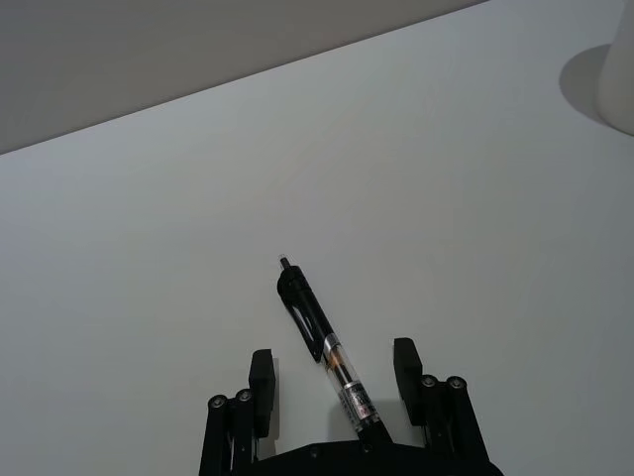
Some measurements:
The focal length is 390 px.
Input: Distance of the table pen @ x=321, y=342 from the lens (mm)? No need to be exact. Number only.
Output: 176
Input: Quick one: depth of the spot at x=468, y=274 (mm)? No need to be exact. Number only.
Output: 183
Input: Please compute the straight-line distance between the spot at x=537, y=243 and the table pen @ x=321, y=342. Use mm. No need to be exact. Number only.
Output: 115
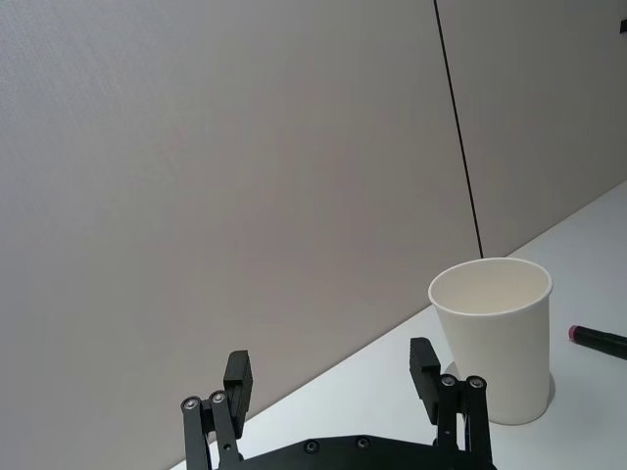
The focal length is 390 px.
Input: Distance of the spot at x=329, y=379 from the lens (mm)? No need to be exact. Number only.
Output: 417
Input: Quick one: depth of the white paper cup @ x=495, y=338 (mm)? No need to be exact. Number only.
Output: 270
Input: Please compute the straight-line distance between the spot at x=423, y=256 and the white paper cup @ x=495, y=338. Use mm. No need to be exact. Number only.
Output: 210
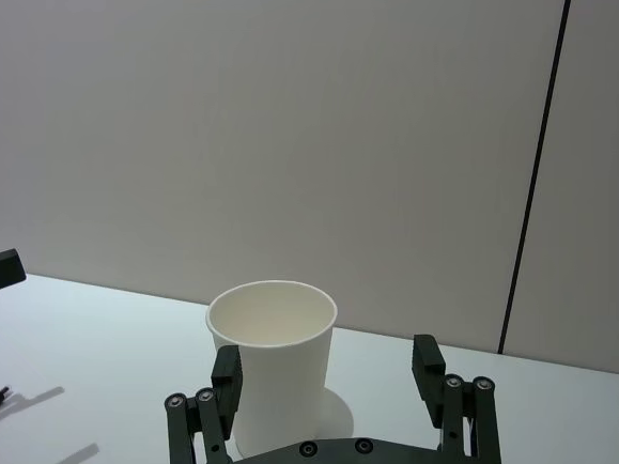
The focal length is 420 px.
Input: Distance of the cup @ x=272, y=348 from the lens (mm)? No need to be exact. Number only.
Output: 238
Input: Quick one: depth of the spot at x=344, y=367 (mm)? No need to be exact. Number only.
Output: 393
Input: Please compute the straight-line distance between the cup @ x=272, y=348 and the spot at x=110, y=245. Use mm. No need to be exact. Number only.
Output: 362
